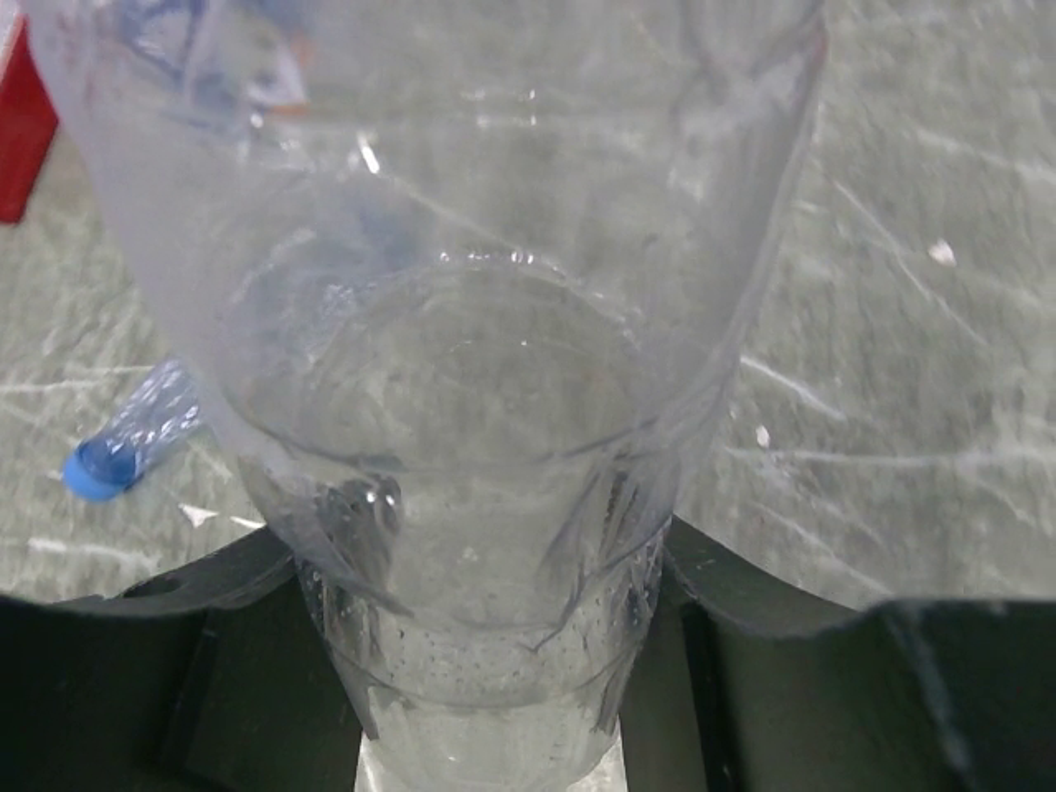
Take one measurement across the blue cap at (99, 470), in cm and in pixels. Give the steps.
Actual size ≈ 3.0 cm
Edge pixels: (88, 501), (108, 450)
Apparent size = √((108 − 88)² + (501 − 450)²) = 55 px
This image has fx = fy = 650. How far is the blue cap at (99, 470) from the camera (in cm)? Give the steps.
Distance = focal length × actual size / apparent size = 650 × 3.0 / 55 = 35.5 cm
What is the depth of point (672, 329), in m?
0.297
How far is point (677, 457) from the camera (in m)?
0.282
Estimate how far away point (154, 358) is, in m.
0.387
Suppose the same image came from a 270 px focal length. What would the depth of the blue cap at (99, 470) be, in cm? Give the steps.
Distance = focal length × actual size / apparent size = 270 × 3.0 / 55 = 14.7 cm
